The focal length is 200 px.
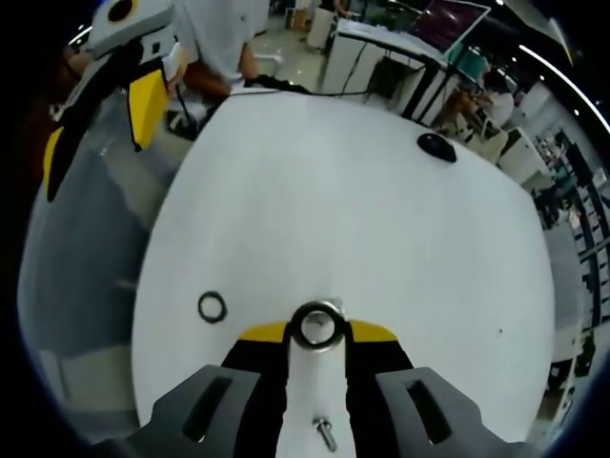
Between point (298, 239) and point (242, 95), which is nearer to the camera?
point (298, 239)

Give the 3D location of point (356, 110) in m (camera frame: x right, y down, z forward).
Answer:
(0.097, -0.264, 0.369)

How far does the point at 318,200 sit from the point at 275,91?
302 millimetres

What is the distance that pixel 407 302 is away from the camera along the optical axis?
22.2 centimetres

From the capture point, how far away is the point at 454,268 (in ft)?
0.83

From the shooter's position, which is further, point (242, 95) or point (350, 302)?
point (242, 95)

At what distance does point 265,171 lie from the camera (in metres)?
0.27

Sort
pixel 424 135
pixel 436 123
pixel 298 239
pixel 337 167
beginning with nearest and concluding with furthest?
pixel 298 239
pixel 337 167
pixel 424 135
pixel 436 123

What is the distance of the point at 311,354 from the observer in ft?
0.60

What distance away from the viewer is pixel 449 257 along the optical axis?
0.849ft

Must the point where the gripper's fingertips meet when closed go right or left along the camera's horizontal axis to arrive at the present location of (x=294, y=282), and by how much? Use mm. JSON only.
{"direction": "left", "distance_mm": 22}

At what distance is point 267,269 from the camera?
0.701ft

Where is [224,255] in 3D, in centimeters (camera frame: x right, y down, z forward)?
(-9.8, 2.4, 21.2)

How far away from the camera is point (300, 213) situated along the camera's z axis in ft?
0.81

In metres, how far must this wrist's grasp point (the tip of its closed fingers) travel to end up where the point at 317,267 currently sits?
0.10

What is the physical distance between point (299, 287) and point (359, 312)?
7.3cm

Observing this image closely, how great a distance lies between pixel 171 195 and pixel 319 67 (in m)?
2.76

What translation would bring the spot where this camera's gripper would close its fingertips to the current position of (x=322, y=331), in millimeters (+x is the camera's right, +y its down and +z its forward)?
(7, 41, 70)

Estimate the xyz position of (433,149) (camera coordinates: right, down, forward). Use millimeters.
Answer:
(250, -173, 338)

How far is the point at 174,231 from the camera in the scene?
0.693 ft

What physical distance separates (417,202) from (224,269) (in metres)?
0.29

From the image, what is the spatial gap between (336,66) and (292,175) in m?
1.98

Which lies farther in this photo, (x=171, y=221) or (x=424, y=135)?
(x=424, y=135)

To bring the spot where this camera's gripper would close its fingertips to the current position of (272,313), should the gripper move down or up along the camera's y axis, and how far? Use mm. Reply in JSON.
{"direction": "down", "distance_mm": 21}

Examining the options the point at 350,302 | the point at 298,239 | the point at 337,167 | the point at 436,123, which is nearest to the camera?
the point at 350,302

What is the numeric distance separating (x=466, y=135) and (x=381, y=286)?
234.6 cm

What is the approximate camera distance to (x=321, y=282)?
21.7cm
